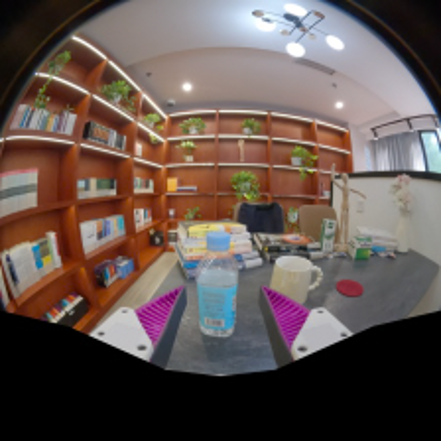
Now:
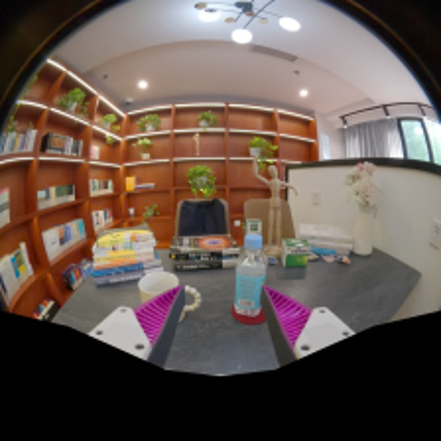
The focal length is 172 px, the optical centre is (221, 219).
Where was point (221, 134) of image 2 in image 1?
[264, 142]
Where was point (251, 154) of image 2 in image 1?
[292, 163]
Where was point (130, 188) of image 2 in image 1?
[172, 189]
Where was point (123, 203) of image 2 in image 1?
[163, 204]
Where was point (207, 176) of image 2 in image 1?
[251, 182]
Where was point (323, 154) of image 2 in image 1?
[357, 165]
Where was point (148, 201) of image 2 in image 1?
[190, 204]
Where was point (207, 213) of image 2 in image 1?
[266, 216]
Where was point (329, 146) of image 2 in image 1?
[362, 157]
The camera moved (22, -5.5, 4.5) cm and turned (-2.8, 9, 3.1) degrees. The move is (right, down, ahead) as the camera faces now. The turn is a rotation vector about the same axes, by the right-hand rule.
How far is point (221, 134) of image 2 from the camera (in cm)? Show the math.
Same point in image 1: (264, 142)
Lens distortion: too large to triangulate
Depth by eye ≈ 246.6 cm
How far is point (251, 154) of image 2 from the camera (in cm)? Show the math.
Same point in image 1: (292, 163)
Lens distortion: too large to triangulate
Depth by eye ≈ 248.5 cm
